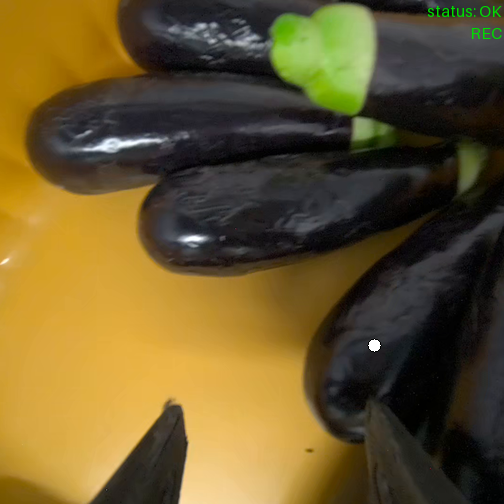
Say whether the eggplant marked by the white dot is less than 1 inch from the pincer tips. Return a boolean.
False

